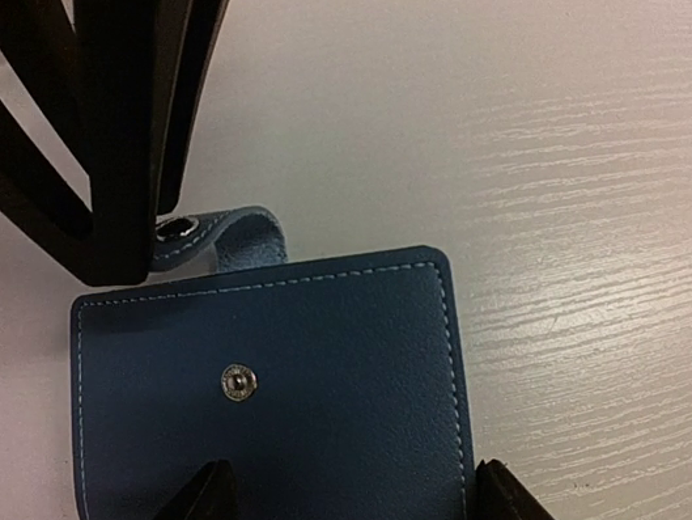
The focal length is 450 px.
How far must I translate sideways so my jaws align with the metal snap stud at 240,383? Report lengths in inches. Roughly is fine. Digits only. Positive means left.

1

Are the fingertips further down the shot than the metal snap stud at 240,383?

yes

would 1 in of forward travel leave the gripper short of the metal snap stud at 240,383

no

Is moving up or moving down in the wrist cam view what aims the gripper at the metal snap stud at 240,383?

up

